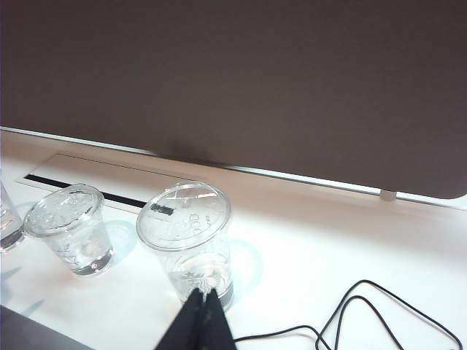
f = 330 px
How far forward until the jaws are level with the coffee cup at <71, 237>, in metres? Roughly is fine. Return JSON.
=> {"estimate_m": 0.24}
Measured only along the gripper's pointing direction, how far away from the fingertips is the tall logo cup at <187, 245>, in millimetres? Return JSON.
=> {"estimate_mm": 161}
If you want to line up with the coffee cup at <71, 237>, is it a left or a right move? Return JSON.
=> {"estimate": "left"}
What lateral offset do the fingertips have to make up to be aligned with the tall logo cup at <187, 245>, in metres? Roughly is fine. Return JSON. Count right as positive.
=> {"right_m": -0.04}
